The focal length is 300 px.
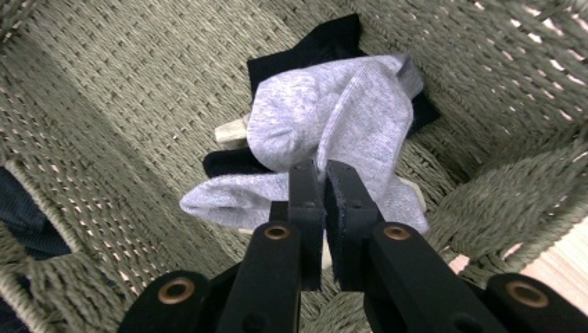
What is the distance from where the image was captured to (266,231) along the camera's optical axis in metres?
0.074

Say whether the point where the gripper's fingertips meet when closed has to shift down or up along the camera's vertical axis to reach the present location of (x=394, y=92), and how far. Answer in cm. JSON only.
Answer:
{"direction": "up", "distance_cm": 4.7}

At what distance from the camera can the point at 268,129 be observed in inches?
6.69

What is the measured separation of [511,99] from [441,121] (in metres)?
0.052

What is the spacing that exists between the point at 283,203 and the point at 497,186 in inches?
5.17

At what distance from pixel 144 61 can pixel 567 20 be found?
0.913 feet

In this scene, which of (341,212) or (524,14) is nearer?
(341,212)

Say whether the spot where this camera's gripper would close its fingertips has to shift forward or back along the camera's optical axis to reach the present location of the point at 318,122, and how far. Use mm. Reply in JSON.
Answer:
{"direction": "forward", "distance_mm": 56}

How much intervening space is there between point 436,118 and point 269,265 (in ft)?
0.628

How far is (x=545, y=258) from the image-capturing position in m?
0.213

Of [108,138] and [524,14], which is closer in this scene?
[524,14]

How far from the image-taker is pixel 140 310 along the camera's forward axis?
0.052m

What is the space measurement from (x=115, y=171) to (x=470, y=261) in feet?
0.886

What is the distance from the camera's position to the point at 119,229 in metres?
0.234

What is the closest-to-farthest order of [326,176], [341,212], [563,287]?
[341,212] → [326,176] → [563,287]

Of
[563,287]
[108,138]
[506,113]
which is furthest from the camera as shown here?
[108,138]

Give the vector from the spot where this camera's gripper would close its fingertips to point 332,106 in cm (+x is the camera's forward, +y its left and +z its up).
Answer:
(5.8, -1.3, 4.0)

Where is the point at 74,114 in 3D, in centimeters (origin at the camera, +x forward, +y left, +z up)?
(27.0, 19.8, 4.7)

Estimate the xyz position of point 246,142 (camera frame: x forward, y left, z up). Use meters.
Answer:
(0.179, 0.028, 0.014)

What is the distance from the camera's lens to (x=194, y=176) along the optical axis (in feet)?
0.824

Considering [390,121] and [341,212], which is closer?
[341,212]

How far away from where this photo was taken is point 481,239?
0.135 m

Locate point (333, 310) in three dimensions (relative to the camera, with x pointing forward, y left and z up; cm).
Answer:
(21.0, -2.8, -10.1)

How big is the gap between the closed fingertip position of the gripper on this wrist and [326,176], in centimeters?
0.6

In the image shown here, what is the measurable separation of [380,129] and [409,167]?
0.074 m

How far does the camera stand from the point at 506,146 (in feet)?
0.645

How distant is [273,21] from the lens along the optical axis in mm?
242
